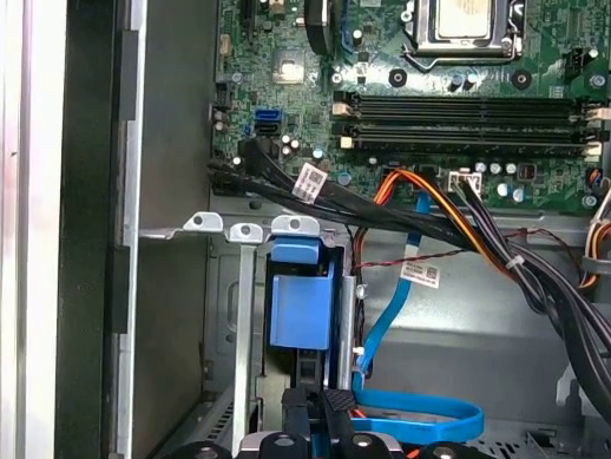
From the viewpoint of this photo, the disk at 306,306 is 17.0 cm away.
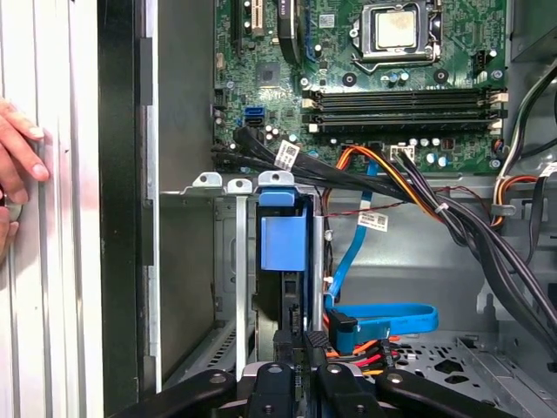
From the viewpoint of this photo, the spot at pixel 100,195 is 16.2 cm away.
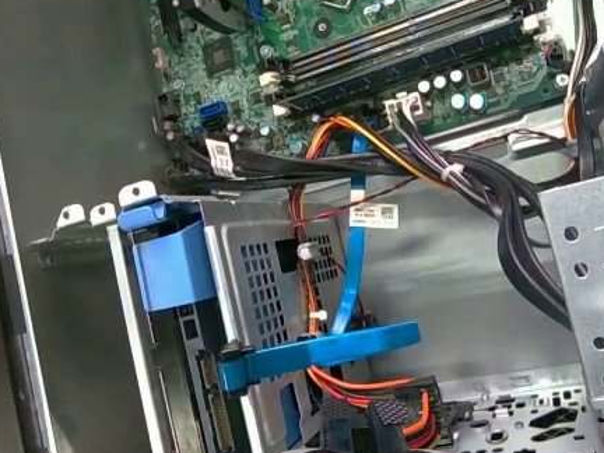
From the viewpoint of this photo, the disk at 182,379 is 21.3 cm away.
